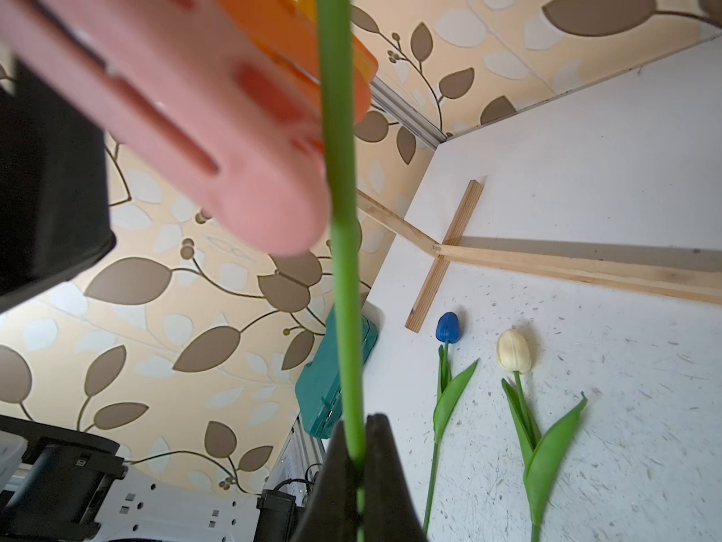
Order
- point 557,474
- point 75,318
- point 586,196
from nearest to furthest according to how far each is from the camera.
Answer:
point 557,474
point 586,196
point 75,318

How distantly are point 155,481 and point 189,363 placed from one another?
344 millimetres

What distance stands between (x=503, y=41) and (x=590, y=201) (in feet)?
0.84

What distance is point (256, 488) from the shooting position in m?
0.80

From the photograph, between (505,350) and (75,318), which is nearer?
(505,350)

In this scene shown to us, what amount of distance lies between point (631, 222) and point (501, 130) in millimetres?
302

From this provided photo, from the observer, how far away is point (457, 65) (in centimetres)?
51.9

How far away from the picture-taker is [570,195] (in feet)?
1.24

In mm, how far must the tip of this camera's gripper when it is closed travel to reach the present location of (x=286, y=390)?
751

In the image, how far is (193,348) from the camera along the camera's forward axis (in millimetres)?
687

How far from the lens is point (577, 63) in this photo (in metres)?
0.41

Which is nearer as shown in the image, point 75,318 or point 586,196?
point 586,196

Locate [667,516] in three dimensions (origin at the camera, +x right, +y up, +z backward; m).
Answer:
(0.211, -0.158, -0.214)

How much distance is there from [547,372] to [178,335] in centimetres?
69.7

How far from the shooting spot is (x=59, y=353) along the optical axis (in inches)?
23.80

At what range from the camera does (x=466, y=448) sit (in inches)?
14.33

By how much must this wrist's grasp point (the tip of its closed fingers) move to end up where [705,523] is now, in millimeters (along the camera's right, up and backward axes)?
(221, -102, -104)

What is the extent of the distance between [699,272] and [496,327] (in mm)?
194

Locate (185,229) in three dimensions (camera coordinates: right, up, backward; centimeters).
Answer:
(-37.4, 8.3, -63.7)

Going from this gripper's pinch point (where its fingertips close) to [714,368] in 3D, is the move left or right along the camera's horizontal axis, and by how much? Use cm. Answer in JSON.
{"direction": "right", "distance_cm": 25.4}

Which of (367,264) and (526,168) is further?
(367,264)

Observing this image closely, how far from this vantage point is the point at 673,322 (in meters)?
0.25

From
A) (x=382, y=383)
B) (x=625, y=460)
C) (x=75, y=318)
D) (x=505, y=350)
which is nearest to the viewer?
(x=625, y=460)

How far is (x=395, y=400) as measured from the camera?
0.51m

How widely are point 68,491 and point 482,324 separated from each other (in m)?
0.51

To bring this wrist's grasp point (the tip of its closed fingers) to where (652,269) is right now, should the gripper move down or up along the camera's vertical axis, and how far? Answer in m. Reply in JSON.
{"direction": "up", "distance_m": 0.050}

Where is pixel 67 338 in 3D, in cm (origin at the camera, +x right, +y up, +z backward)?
(-59.5, -12.8, -60.4)
